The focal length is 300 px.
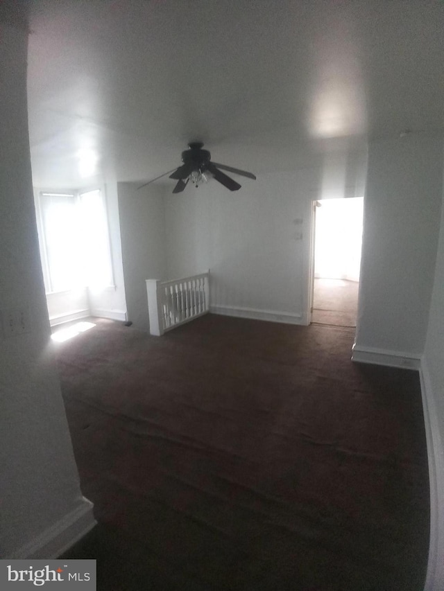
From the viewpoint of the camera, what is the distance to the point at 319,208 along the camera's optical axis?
863cm

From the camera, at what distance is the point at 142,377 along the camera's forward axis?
3.22m

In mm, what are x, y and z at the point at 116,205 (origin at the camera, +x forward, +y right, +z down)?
(5098, -1814, -1557)

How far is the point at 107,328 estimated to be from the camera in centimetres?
501

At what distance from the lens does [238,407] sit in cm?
263

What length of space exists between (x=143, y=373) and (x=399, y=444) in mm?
2470

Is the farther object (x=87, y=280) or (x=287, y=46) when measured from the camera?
(x=87, y=280)

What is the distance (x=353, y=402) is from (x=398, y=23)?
2.57m

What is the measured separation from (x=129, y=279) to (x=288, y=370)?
3380 millimetres

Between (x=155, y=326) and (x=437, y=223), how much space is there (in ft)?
12.1

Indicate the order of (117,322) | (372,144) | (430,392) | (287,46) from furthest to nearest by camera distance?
1. (117,322)
2. (372,144)
3. (430,392)
4. (287,46)

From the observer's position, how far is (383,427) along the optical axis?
230 centimetres

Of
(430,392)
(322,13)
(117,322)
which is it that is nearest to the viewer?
(322,13)

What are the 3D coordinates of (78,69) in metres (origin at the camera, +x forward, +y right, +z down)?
(1.58, -0.77, -1.21)

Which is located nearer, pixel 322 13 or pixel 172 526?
pixel 322 13

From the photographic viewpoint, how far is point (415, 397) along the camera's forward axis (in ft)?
8.83

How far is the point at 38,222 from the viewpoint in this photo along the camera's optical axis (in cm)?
514

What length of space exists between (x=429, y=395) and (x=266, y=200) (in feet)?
11.5

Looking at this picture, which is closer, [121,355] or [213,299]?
[121,355]

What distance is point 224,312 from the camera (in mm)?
5582

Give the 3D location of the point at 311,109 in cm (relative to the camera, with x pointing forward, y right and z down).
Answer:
(215, 65, -136)

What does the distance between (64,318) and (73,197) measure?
91.4 inches

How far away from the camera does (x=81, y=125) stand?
239cm
